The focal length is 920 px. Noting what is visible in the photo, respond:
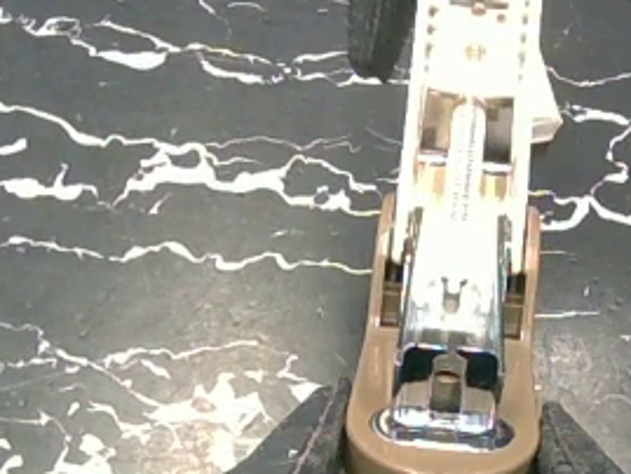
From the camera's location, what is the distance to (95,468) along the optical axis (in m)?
0.34

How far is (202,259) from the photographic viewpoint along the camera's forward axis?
1.239 feet

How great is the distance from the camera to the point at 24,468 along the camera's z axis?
339 millimetres

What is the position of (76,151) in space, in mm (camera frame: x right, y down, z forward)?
(-96, -34, 397)

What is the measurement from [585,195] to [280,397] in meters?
0.16

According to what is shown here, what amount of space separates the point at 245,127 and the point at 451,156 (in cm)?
25.6

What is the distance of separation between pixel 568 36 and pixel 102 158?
0.729 feet

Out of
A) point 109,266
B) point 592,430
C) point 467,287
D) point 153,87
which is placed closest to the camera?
point 467,287

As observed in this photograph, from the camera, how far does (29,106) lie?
1.330 feet

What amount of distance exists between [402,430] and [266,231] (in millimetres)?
260

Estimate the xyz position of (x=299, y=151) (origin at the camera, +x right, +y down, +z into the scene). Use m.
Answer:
(-0.006, -0.036, 0.402)

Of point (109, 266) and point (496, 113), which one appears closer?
point (496, 113)

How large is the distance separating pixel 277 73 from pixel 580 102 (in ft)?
0.46

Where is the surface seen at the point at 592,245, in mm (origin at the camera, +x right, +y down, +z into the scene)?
(120, 3, 389)

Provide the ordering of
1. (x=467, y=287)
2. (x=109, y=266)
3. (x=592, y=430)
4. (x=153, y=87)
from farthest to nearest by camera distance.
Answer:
(x=153, y=87) → (x=109, y=266) → (x=592, y=430) → (x=467, y=287)

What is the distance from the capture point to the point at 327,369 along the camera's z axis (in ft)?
1.18

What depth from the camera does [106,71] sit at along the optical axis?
1.362ft

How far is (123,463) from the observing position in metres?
0.34

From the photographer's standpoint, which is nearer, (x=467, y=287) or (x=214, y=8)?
(x=467, y=287)

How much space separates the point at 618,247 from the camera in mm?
389

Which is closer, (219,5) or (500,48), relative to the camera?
(500,48)

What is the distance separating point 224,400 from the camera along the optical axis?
0.35m

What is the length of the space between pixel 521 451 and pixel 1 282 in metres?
0.29
